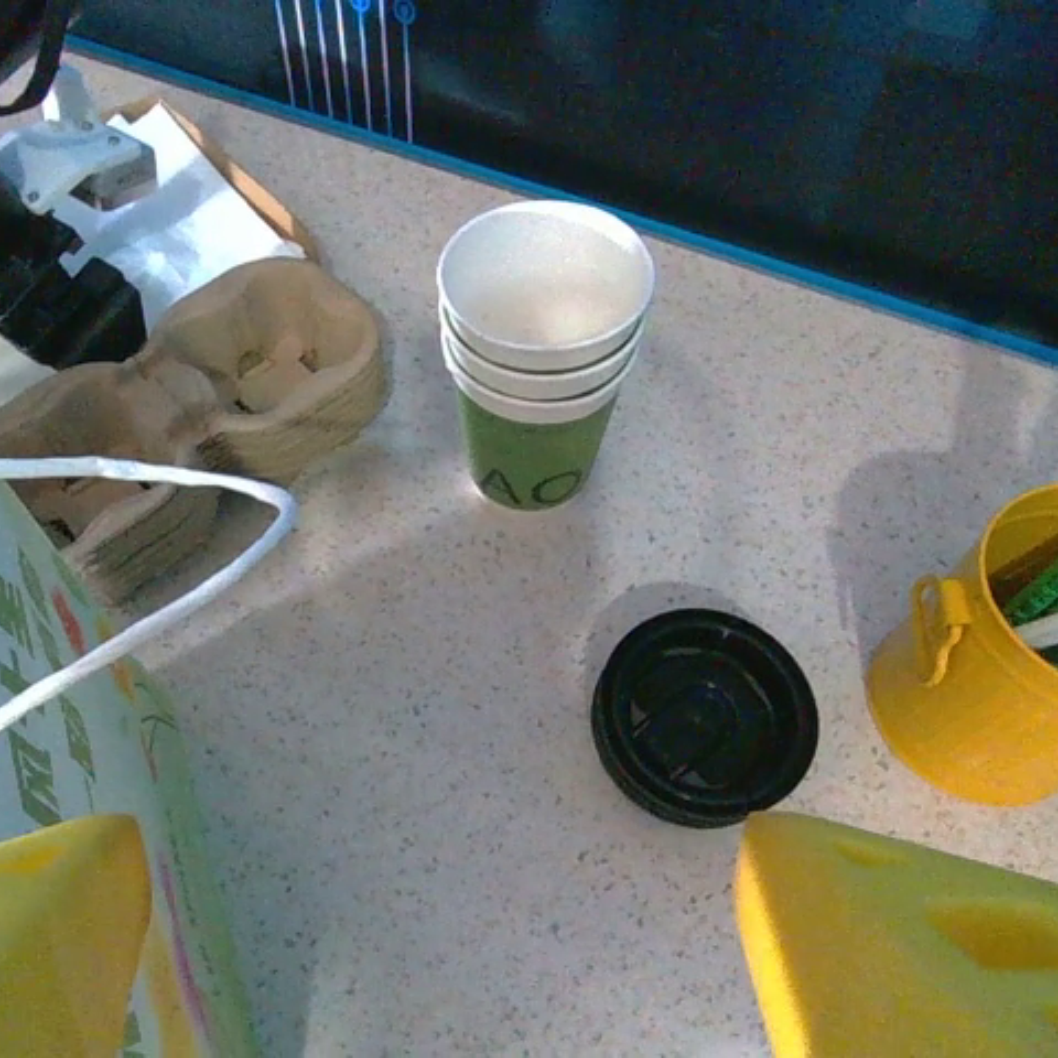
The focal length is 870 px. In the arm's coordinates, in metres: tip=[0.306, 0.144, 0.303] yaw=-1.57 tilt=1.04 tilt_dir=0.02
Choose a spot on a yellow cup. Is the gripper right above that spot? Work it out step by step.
Yellow cup: at (975, 710)
Where the gripper would land: (464, 1036)
Offset right in the picture ≈ 0.198 m
Offset up in the picture ≈ 0.103 m
Picture right, in the arm's axes = (cos(yaw), sin(yaw)) = (cos(-1.57), sin(-1.57)) = (0.001, -1.000)
Picture up, in the arm's axes = (-sin(yaw), cos(yaw)) = (1.000, 0.001)
Move = offset right × picture right + offset up × picture up = 0.198 × (0.001, -1.000) + 0.103 × (1.000, 0.001) = (0.103, -0.198) m
Target = tip + move = (0.306, 0.144) + (0.103, -0.198) = (0.409, -0.054) m
Length of the move = √(0.103² + (-0.198)²) = 0.223 m
Lined up (within 0.02 m)? 0.223 ≥ 0.02, so no
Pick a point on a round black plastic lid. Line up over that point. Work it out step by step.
Round black plastic lid: at (704, 717)
Where the gripper would land: (464, 1036)
Offset right in the picture ≈ 0.107 m
Offset up in the picture ≈ 0.120 m
Picture right, in the arm's axes = (cos(yaw), sin(yaw)) = (cos(-1.57), sin(-1.57)) = (0.001, -1.000)
Picture up, in the arm's axes = (-sin(yaw), cos(yaw)) = (1.000, 0.001)
Move = offset right × picture right + offset up × picture up = 0.107 × (0.001, -1.000) + 0.120 × (1.000, 0.001) = (0.120, -0.107) m
Target = tip + move = (0.306, 0.144) + (0.120, -0.107) = (0.426, 0.037) m
Length of the move = √(0.120² + (-0.107)²) = 0.161 m
Lined up to begin with (within 0.02 m)? 0.161 ≥ 0.02, so no
